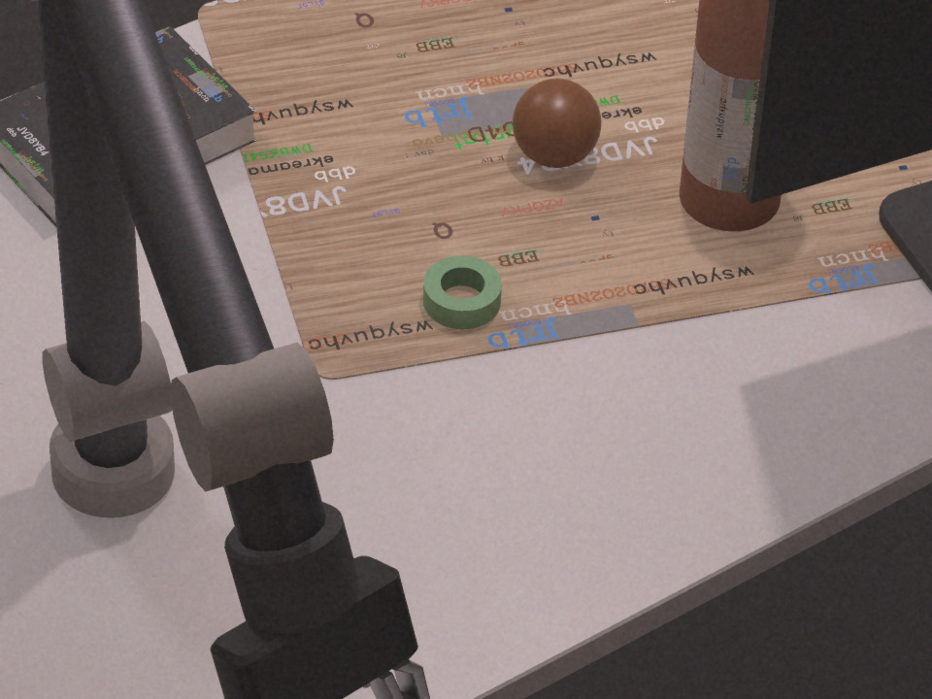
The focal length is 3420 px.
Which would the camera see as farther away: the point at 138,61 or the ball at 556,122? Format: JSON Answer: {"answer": "ball at 556,122"}
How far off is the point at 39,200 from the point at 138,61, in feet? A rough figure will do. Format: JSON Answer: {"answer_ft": 2}
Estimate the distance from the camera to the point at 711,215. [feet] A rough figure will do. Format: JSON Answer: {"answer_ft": 8}
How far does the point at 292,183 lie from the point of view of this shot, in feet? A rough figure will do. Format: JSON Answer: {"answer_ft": 8}
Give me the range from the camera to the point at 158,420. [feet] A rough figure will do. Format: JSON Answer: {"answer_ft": 8}
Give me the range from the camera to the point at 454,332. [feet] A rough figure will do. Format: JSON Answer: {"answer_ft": 8}
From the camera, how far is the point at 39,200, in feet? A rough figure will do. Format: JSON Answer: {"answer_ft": 8}
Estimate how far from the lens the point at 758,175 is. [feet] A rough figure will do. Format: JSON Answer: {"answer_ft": 8}
